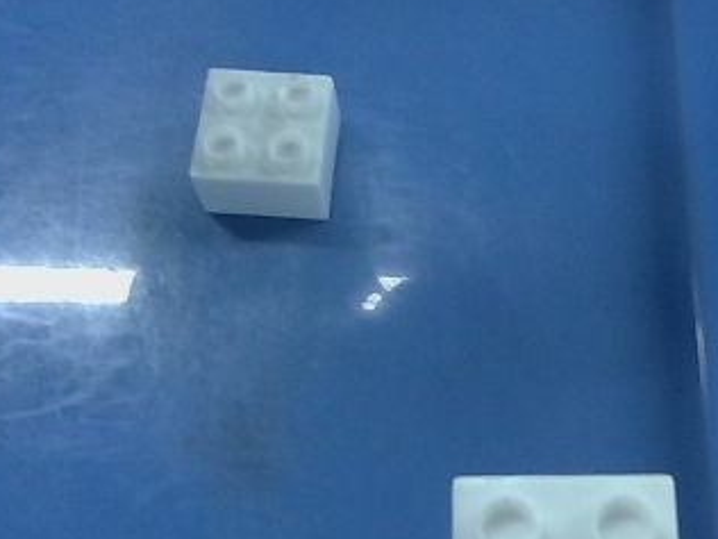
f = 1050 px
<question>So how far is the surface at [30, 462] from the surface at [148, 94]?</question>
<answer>10.4 cm.</answer>
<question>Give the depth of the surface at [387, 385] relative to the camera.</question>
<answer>25.6 cm.</answer>
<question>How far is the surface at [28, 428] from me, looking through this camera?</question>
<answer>26.1 cm.</answer>
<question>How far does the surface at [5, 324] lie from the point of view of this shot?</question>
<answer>27.3 cm.</answer>
